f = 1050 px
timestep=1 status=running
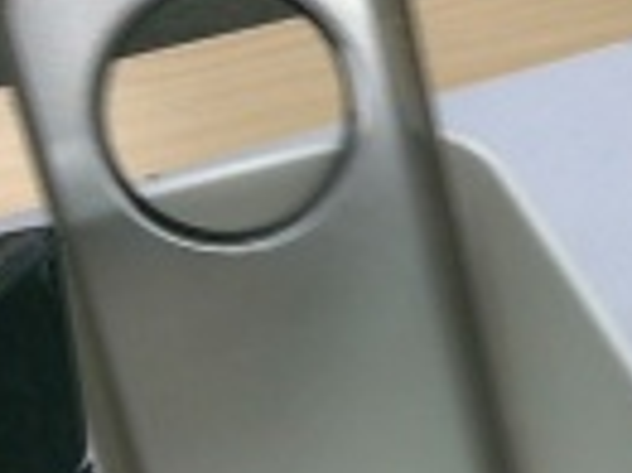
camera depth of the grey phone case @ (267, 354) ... 22.2 centimeters.
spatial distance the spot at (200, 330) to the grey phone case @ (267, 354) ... 1.5 centimeters.
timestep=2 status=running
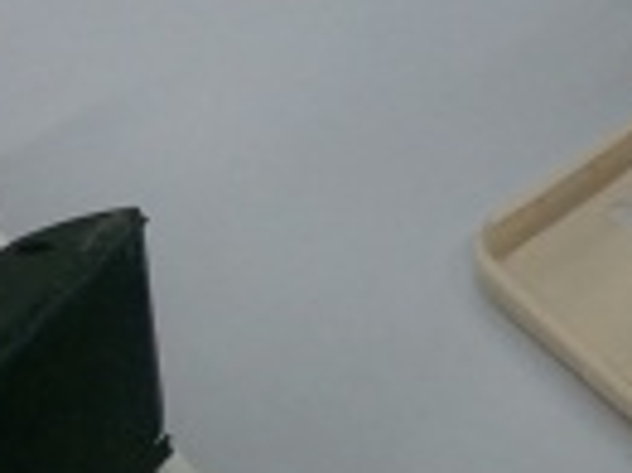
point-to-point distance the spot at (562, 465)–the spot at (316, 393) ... 6.1 centimeters.
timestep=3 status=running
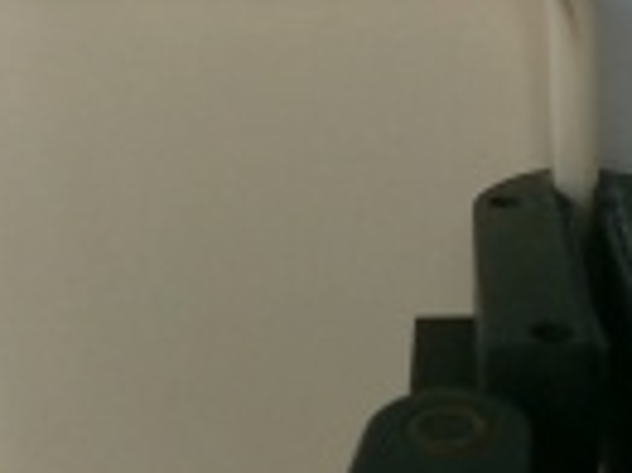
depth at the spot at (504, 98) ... 11.7 centimeters.
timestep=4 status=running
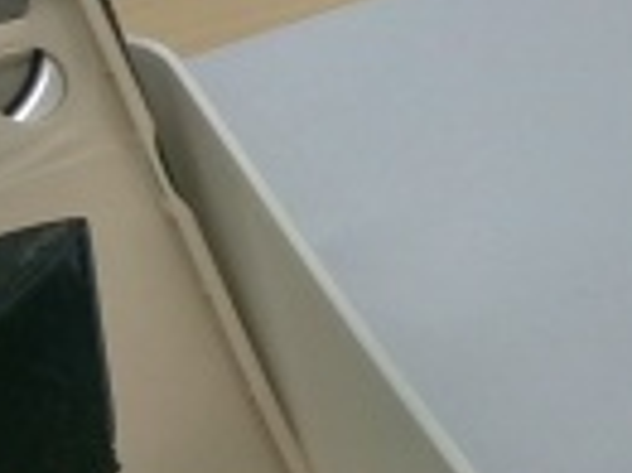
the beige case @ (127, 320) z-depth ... 25.1 centimeters.
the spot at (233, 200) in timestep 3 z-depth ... 13.4 centimeters.
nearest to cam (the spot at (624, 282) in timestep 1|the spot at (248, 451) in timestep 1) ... The spot at (248, 451) in timestep 1.
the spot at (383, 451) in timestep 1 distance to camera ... 23.3 centimeters.
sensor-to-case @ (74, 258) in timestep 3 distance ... 14.6 centimeters.
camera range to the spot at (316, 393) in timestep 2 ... 25.3 centimeters.
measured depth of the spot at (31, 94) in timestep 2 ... 35.3 centimeters.
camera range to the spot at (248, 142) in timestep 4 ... 38.5 centimeters.
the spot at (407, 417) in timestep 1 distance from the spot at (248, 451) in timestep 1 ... 3.5 centimeters.
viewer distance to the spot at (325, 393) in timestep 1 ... 22.8 centimeters.
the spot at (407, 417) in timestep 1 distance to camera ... 23.4 centimeters.
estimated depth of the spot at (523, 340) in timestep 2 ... 25.3 centimeters.
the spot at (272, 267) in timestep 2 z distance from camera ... 28.3 centimeters.
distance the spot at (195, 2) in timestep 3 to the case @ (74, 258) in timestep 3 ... 3.9 centimeters.
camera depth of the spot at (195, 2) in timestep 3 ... 12.8 centimeters.
